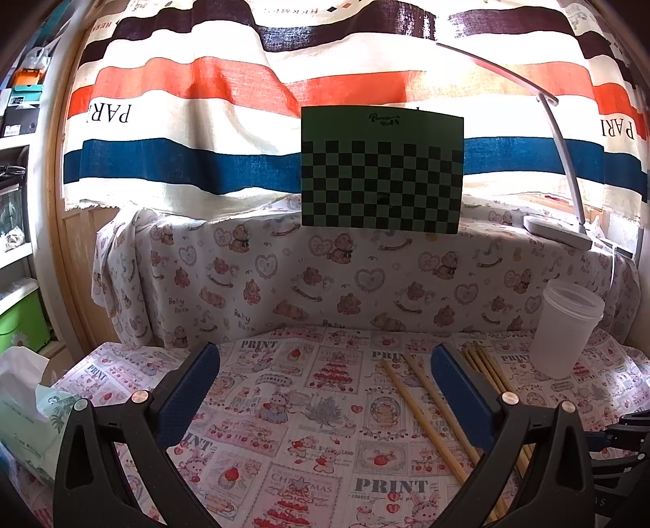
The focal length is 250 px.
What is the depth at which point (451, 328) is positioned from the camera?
31.0 centimetres

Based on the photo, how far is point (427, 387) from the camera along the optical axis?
8.72 inches

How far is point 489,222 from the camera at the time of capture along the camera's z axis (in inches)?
13.35

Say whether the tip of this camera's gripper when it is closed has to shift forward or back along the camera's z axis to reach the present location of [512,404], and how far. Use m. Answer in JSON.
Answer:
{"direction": "back", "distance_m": 0.078}

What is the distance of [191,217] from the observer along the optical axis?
0.996 ft

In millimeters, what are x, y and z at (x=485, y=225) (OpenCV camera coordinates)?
(242, -69, 311)

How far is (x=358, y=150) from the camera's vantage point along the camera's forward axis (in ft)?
0.75

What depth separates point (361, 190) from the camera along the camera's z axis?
0.24 m

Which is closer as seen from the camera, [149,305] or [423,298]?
[423,298]

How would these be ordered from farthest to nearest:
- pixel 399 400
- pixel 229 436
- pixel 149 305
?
pixel 149 305, pixel 399 400, pixel 229 436

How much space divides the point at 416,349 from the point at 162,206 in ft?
1.29

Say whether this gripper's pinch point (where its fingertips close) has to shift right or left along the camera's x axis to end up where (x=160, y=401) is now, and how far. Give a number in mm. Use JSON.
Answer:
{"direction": "left", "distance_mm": 51}

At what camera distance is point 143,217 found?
32.1 cm

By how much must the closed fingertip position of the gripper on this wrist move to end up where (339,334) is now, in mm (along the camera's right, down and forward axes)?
(20, 47, 187)

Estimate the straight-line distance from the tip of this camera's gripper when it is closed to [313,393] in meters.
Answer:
0.12

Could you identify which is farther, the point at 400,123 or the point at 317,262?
the point at 317,262

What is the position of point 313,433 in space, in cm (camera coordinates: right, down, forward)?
(-0.8, 13.5, 17.6)

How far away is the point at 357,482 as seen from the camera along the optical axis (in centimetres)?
12.9

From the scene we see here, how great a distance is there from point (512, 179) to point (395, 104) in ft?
0.80

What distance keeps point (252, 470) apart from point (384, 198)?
0.897 feet

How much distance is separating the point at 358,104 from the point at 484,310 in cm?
34.9

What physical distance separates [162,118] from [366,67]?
0.960ft

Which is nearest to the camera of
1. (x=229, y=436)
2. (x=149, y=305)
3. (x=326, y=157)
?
(x=229, y=436)

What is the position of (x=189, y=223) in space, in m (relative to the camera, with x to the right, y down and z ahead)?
(-0.189, -0.067, 0.313)

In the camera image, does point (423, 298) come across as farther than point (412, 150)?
Yes

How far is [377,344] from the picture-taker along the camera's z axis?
0.982 feet

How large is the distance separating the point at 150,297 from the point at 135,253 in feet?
0.27
